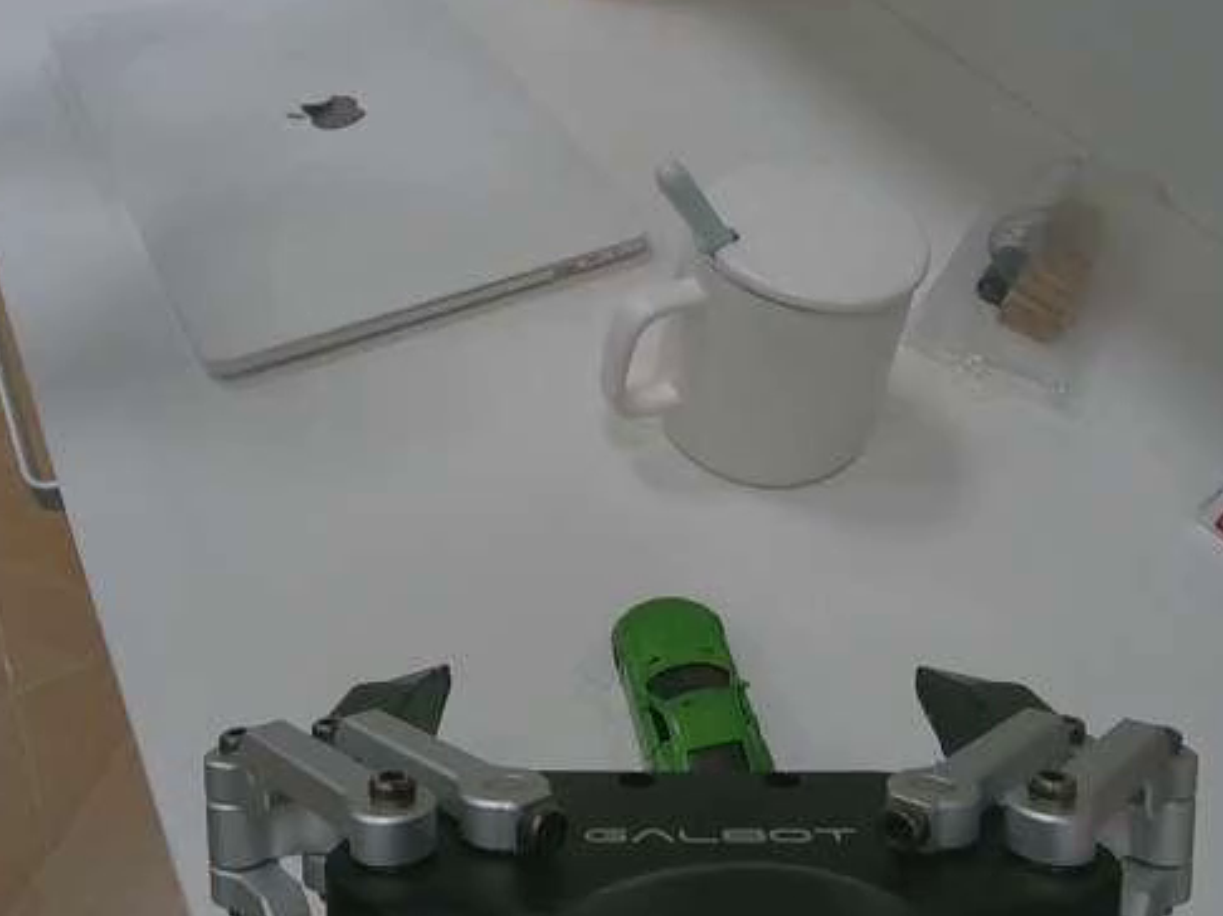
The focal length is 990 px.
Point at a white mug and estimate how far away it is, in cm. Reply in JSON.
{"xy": [768, 388], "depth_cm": 35.6}
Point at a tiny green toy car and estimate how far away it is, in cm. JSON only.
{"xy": [695, 723], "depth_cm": 29.6}
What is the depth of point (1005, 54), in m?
0.628
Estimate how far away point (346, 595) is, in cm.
34.2
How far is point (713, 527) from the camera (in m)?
0.379
